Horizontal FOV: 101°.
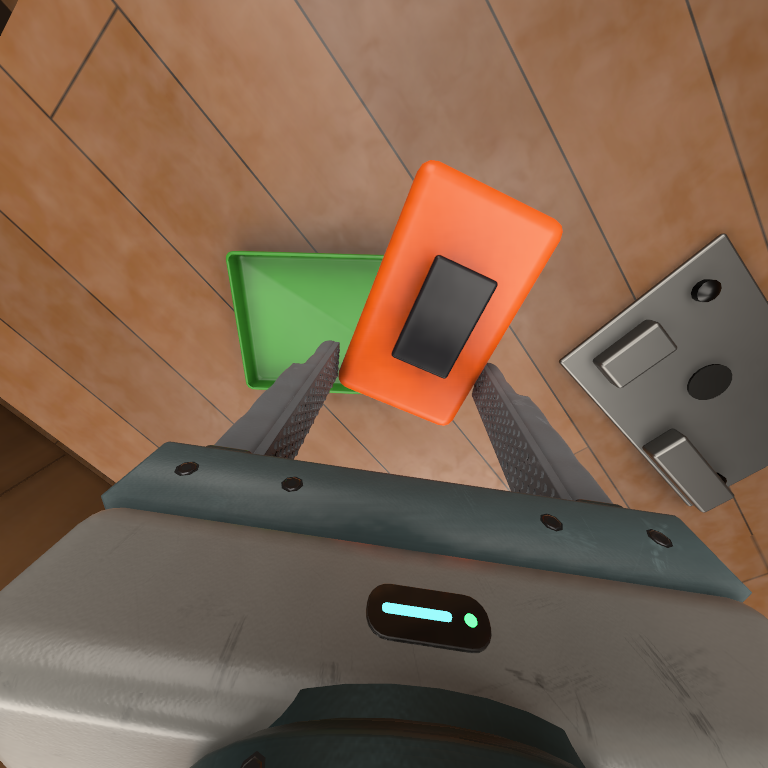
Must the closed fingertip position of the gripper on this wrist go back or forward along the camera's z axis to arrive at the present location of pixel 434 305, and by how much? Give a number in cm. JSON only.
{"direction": "back", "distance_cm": 5.2}

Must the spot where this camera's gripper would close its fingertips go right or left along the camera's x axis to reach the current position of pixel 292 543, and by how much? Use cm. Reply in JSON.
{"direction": "left", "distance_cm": 3.2}

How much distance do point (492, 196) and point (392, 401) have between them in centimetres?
12.0

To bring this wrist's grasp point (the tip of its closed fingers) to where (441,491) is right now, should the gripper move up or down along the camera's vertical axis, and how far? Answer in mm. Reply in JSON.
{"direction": "down", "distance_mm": 35}

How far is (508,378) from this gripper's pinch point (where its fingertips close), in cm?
29.3

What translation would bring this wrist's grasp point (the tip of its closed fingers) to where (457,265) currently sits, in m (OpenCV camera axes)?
(0.019, -0.045, -0.060)

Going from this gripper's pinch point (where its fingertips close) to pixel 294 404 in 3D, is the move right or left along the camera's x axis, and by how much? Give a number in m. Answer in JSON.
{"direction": "left", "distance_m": 0.050}

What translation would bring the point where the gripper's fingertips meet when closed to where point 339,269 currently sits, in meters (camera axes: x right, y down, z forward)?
(-0.071, -0.135, 0.193)

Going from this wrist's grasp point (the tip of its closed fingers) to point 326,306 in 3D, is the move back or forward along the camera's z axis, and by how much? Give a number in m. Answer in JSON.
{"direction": "forward", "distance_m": 0.213}

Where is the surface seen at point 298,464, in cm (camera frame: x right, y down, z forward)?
(-2.1, 2.0, 7.8)

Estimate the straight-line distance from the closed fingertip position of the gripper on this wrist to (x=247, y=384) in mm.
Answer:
314

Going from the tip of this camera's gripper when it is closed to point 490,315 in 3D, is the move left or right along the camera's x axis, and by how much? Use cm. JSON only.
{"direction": "right", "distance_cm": 4.3}

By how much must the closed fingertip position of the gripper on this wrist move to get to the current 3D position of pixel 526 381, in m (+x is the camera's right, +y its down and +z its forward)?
(0.188, 0.006, 0.245)

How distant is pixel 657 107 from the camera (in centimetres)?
32.5

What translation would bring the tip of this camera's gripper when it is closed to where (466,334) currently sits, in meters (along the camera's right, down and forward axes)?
(0.026, -0.015, -0.048)

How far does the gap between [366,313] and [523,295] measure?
0.277 feet

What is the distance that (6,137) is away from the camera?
1.199ft

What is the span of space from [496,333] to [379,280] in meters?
0.07

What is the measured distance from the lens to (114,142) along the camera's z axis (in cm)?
36.2

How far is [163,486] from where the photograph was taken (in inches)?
2.61
